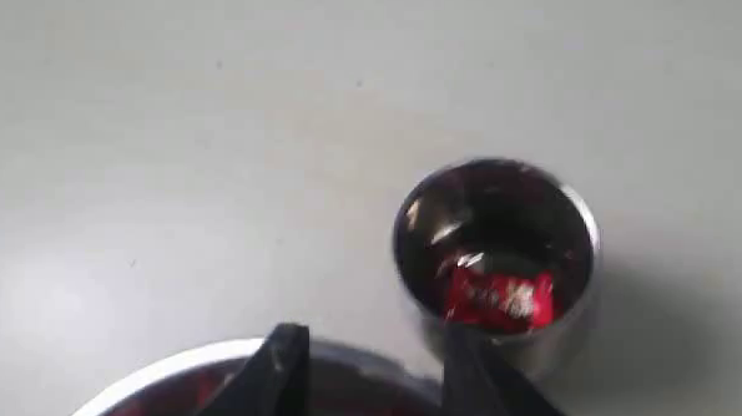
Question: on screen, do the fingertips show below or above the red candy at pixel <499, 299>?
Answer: In the camera image, the fingertips are below the red candy at pixel <499, 299>.

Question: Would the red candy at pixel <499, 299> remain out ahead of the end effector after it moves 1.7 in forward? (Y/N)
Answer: Y

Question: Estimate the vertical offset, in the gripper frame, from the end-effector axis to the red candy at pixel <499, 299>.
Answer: Shift 1.7 in down.

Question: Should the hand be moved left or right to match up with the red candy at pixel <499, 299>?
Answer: Pretty sure it's right.

